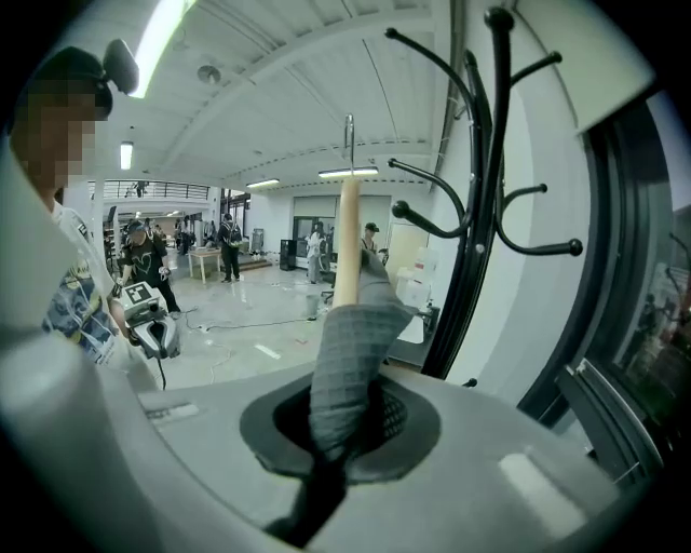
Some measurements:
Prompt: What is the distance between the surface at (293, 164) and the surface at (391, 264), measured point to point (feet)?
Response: Going straight from the surface at (293, 164) to the surface at (391, 264) covers 10 ft.

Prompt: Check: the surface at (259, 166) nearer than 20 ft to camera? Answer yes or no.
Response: Yes.

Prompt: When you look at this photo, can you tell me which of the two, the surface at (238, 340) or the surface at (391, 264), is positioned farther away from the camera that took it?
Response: Comparing the surface at (238, 340) with the surface at (391, 264), the object at greater depth is the surface at (391, 264).

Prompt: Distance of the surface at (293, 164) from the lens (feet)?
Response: The picture puts the surface at (293, 164) at a depth of 10 ft.

